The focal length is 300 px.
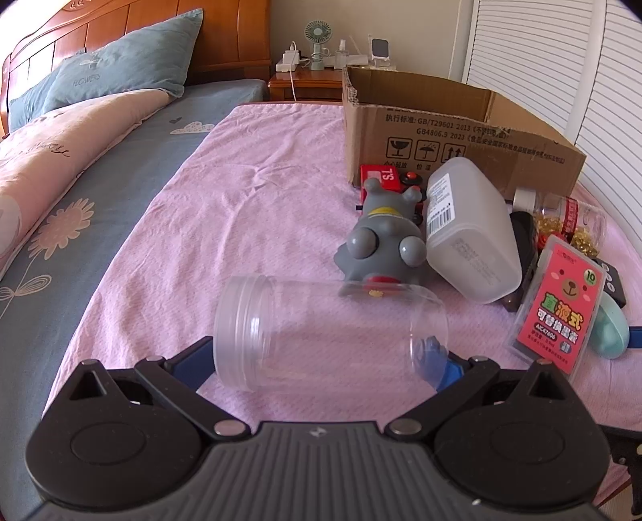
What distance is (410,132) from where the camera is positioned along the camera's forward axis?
0.209 meters

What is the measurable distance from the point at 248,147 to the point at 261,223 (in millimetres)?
145

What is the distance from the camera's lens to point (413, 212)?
0.183m

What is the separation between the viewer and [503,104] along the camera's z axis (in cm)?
33.9

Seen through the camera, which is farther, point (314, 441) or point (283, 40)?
point (283, 40)

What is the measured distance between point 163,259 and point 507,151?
295 millimetres

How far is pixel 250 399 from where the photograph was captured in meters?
0.132

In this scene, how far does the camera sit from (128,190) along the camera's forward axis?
0.414 meters

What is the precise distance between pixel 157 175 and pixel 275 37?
0.952m

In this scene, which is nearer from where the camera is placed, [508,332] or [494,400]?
[494,400]

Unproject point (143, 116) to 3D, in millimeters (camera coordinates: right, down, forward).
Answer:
(-479, -422, 645)

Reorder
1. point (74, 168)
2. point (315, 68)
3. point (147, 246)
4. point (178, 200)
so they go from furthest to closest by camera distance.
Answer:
point (315, 68) > point (74, 168) > point (178, 200) > point (147, 246)

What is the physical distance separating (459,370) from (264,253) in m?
0.145

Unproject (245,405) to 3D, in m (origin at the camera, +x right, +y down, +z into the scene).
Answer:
(-0.034, 0.065, 0.129)

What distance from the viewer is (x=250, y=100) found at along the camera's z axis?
753mm

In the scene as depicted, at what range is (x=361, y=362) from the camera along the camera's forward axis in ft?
0.376

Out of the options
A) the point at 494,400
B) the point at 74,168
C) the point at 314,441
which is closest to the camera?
the point at 314,441

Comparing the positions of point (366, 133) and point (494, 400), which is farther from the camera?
point (366, 133)

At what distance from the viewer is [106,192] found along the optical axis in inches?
16.27

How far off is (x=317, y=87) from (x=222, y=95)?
11.68 inches

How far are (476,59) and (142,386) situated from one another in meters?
1.419

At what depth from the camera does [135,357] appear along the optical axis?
0.459 feet

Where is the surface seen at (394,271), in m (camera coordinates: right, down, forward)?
(0.041, 0.001, 0.156)
